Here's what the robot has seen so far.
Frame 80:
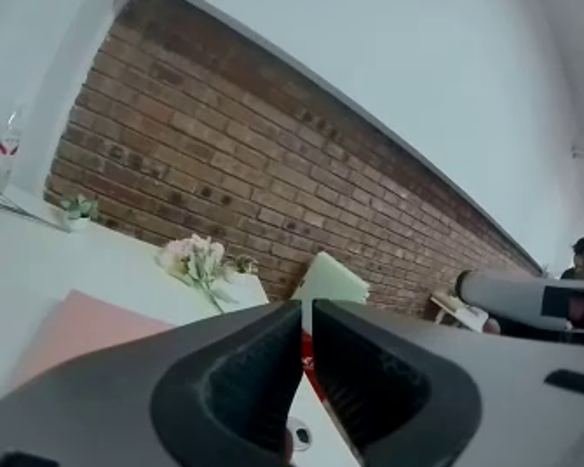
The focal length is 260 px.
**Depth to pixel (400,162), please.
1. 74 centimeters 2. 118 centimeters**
2

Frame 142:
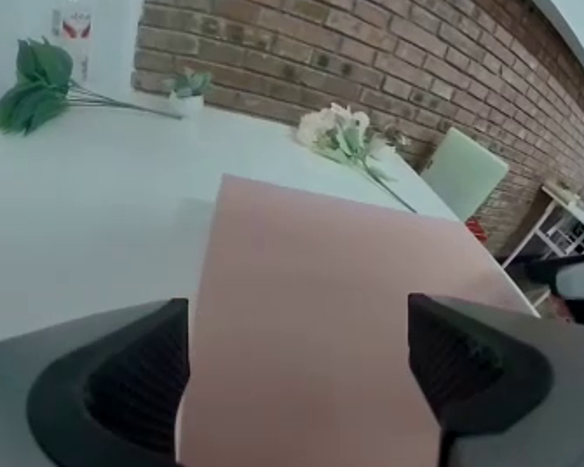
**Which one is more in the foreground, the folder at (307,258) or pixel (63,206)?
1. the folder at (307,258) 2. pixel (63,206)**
1

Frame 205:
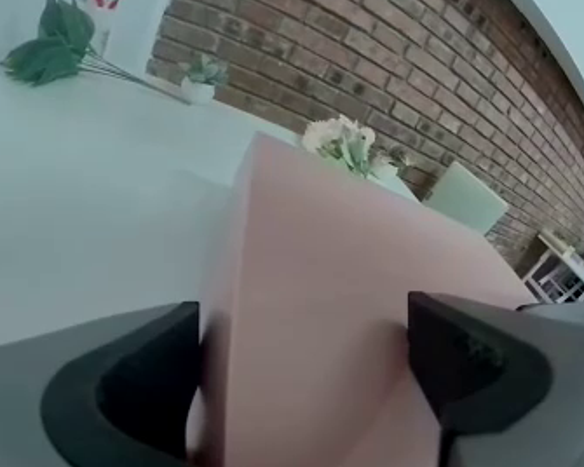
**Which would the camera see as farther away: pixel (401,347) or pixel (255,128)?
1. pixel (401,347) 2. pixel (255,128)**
2

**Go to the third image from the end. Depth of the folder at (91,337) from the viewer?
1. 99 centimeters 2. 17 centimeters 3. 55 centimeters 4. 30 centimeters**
4

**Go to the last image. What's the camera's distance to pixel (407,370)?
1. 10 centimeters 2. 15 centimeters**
1

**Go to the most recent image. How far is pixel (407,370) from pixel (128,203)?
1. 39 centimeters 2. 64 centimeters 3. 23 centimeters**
3

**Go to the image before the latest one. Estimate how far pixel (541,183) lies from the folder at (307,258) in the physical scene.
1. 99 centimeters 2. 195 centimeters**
2

